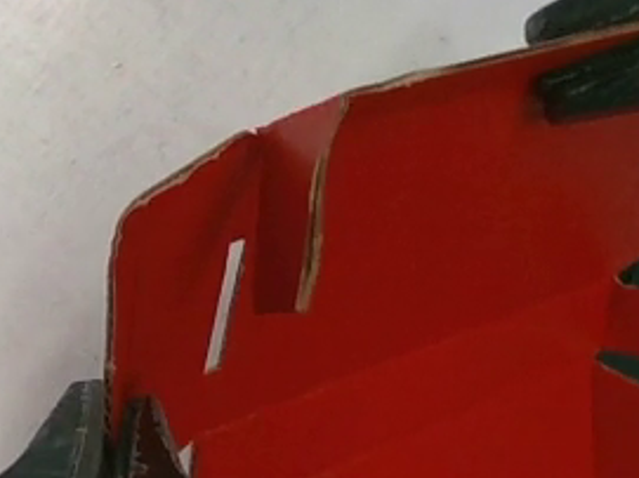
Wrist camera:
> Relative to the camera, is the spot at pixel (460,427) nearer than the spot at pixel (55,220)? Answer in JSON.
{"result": true}
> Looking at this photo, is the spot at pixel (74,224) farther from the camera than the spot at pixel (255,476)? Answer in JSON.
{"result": true}
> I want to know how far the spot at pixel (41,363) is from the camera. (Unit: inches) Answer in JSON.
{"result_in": 11.6}
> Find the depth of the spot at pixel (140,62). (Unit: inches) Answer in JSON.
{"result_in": 13.2}
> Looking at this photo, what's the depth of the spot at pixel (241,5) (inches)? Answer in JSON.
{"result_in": 14.2}
